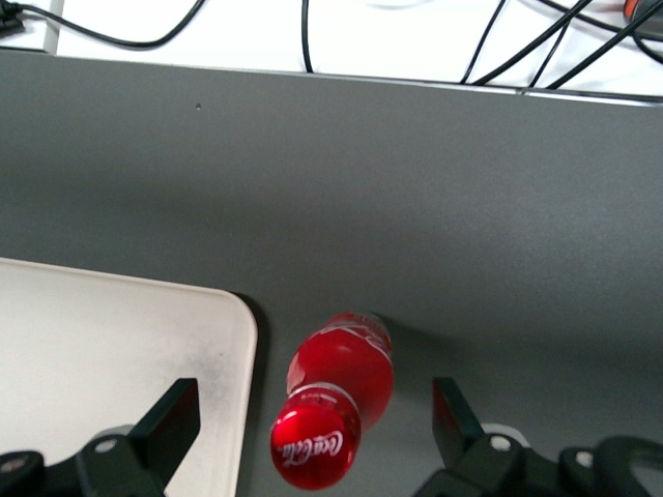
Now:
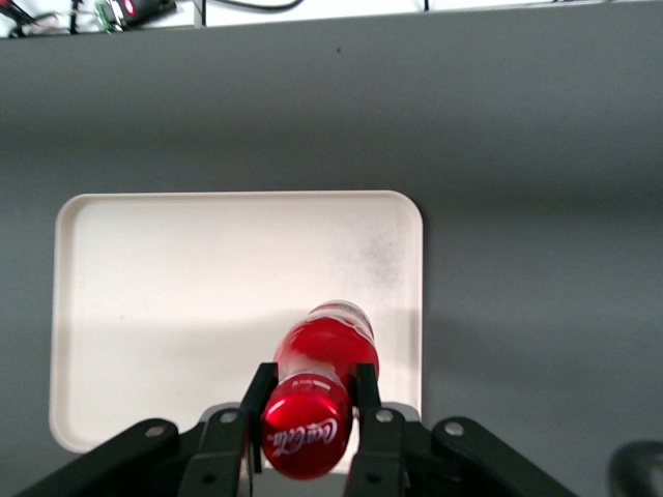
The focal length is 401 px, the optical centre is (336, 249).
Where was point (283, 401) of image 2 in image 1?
moved
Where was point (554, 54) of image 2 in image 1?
[451, 147]
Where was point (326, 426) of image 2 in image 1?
moved
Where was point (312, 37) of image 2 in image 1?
[170, 86]
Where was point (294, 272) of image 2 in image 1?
[106, 370]
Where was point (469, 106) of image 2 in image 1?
[340, 196]
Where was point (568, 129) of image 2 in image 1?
[454, 243]
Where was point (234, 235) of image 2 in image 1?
[44, 313]
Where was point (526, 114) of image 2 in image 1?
[407, 216]
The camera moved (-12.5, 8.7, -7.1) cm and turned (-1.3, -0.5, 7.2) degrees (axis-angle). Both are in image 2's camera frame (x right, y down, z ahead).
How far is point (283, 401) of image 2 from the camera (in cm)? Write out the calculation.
In image 1: it moved, so can't triangulate
Depth by eye ≈ 11.4 cm
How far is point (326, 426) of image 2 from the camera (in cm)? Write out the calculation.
In image 1: it moved, so can't triangulate
Depth by eye ≈ 11.2 cm
